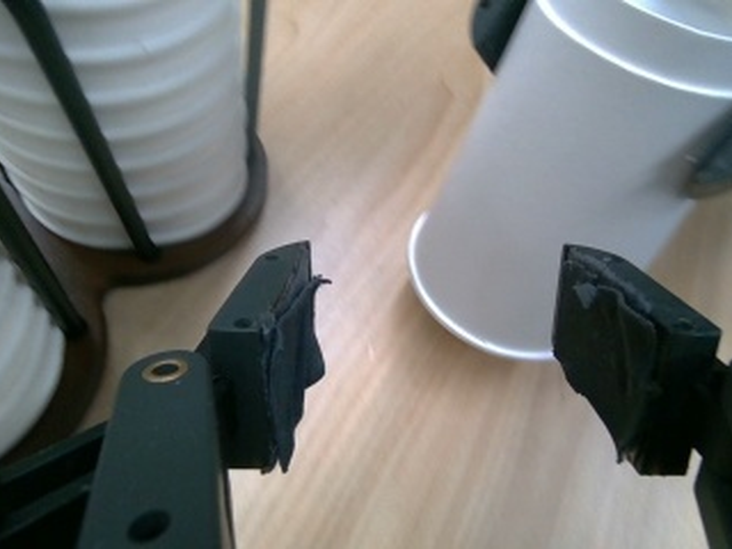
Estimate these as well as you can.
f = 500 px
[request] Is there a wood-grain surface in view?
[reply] Yes, a surface with a wood grain is in view.
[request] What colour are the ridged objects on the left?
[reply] White
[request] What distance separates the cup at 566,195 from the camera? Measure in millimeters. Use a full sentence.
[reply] Relative to the camera, the cup at 566,195 sits at a depth of 131 mm.
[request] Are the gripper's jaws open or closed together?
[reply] The gripper's jaws are open, with a gap between them.
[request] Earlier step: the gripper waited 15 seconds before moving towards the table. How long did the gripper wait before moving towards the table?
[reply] 15 seconds
